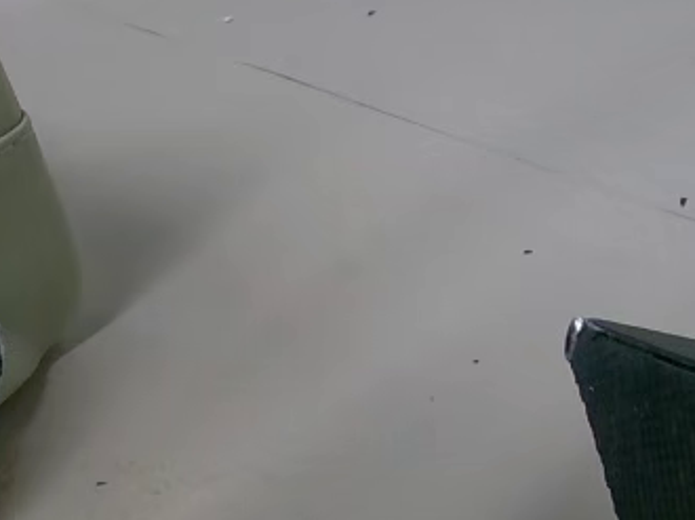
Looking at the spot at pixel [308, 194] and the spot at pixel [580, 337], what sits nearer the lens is the spot at pixel [580, 337].
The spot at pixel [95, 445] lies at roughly 18.8 centimetres from the camera.
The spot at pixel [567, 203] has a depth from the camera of 24.0 centimetres.
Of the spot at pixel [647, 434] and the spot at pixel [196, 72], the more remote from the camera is the spot at pixel [196, 72].
